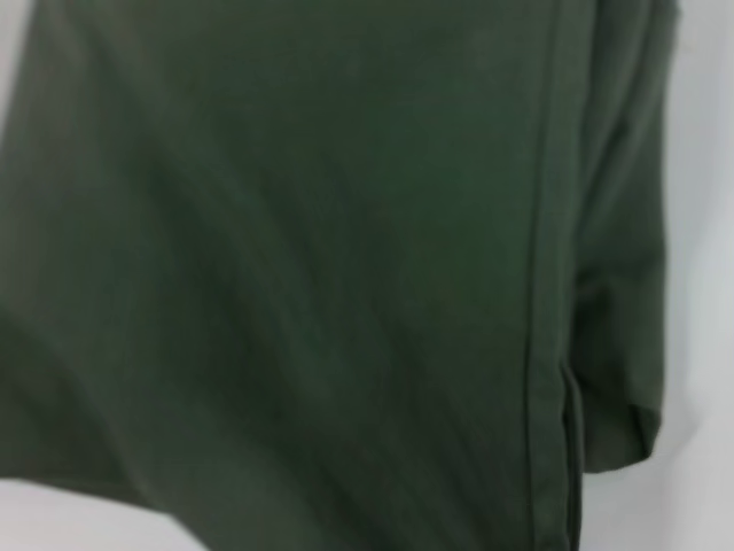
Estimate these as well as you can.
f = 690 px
Tell me how far into the scene the spot at pixel 51,495 sits, measured from the camera. A rough figure will do.
About 25 cm.
From the camera, how far is the spot at pixel 687,347? A rough figure will do.
About 23 cm.
The spot at pixel 684,219 to the spot at pixel 660,496, how far? A rough figure will do.
About 9 cm.
Distance between the spot at pixel 627,394 and the spot at pixel 51,495 please
A rough figure will do.
About 20 cm.
How far from the camera would you say the spot at pixel 660,496 is? A rough figure will do.
About 22 cm.
